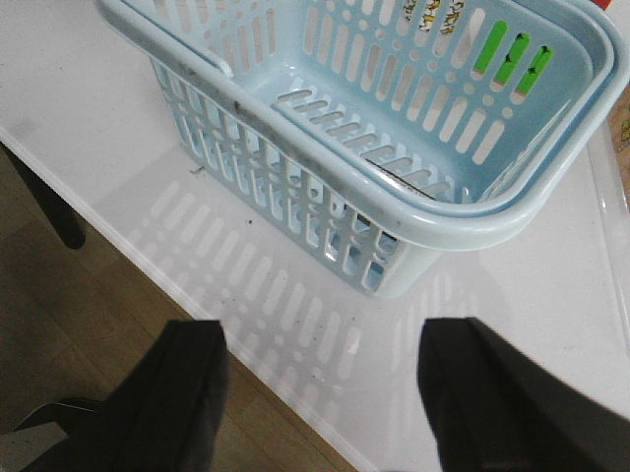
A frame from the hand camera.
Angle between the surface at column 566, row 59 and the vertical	6°
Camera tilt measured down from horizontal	61°
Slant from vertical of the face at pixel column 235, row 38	4°
